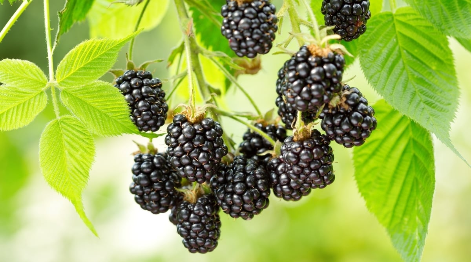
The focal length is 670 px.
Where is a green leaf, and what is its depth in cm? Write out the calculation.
Location: (412, 69)
Opposite edges: (378, 14), (464, 160)
Span in the image = √((464 - 378)² + (160 - 14)²) = 169 px
Physical span ≈ 6.0 cm
Distance from the camera = focal length × physical span / span in the image = 670 × 6.0 / 169 = 23.8 cm
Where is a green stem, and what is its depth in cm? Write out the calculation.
Location: (236, 84)
Opposite edges: (212, 57), (261, 114)
Span in the image = √((261 - 212)² + (114 - 57)²) = 75 px
Physical span ≈ 2.9 cm
Distance from the camera = focal length × physical span / span in the image = 670 × 2.9 / 75 = 25.9 cm
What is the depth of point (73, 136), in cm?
21.8
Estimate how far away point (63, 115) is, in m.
0.22
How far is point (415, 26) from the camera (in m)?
0.25
